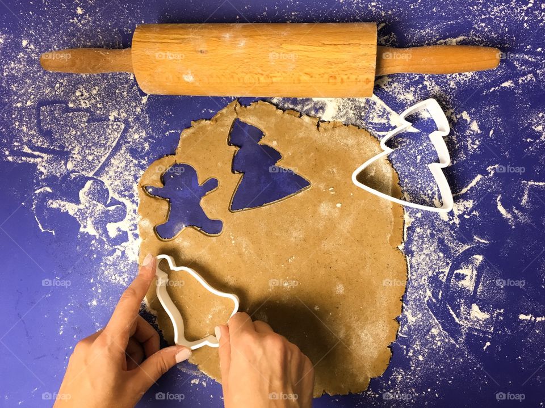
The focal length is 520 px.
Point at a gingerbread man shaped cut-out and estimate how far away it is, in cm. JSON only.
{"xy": [184, 201], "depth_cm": 49.0}
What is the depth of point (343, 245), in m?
0.471
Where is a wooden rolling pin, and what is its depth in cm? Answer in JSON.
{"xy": [264, 60], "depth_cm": 43.5}
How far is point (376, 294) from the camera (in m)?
0.469
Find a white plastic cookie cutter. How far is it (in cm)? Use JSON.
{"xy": [432, 166], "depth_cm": 47.0}
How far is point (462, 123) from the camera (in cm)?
47.6
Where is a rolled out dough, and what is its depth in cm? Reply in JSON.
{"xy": [290, 247], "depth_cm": 47.6}
